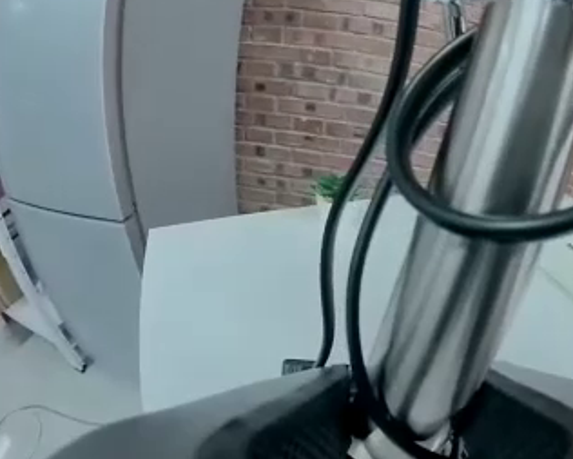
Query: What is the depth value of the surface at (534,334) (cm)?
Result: 21.1 cm.
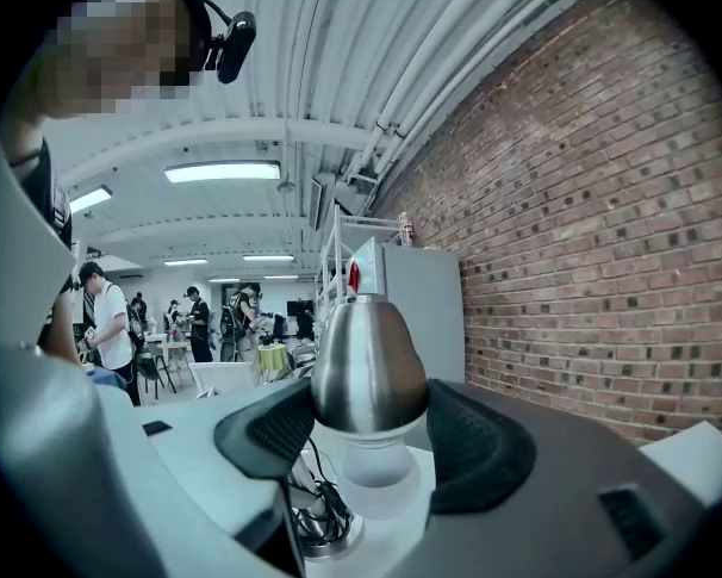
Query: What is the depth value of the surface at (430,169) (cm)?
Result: 123.1 cm.
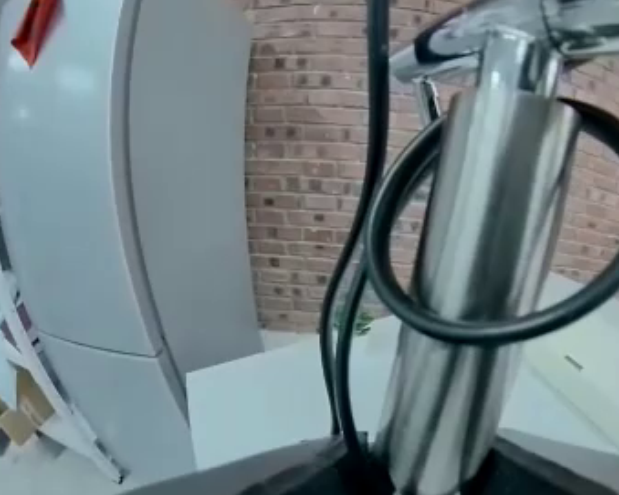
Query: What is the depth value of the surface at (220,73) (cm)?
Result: 76.5 cm.
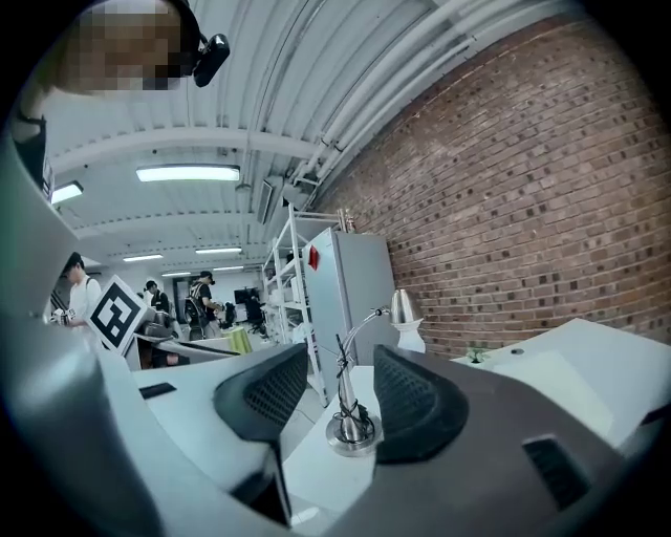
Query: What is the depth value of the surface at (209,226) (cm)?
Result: 306.3 cm.
